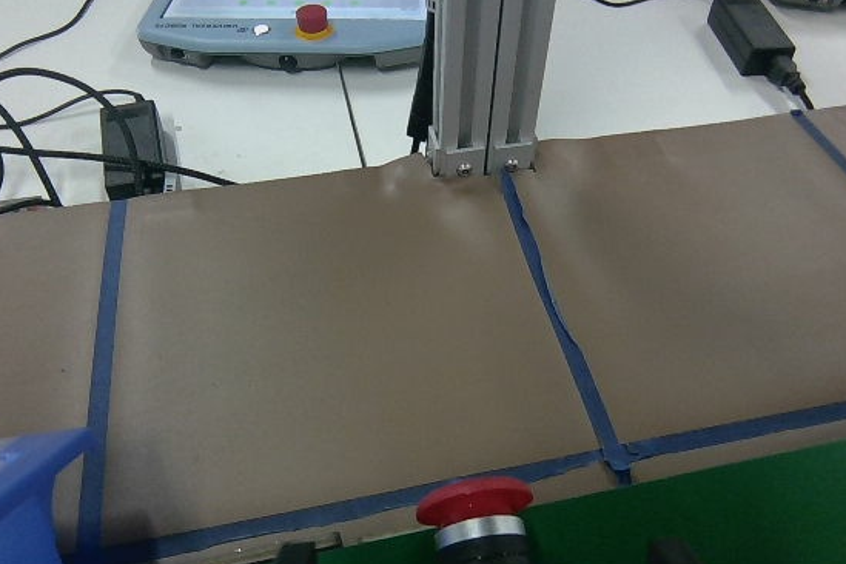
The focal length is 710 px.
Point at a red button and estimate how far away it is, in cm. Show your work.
Position in the image: (476, 507)
Endpoints: (416, 510), (530, 489)
Size in pixels = sqrt((530 - 416)^2 + (510 - 489)^2) = 116 px
True size ≈ 4.2 cm
Depth = focal length * true size / size in pixels = 710 * 4.2 / 116 = 25.7 cm
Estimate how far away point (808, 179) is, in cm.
47.9
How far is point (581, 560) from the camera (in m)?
0.24
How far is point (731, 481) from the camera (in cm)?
26.2
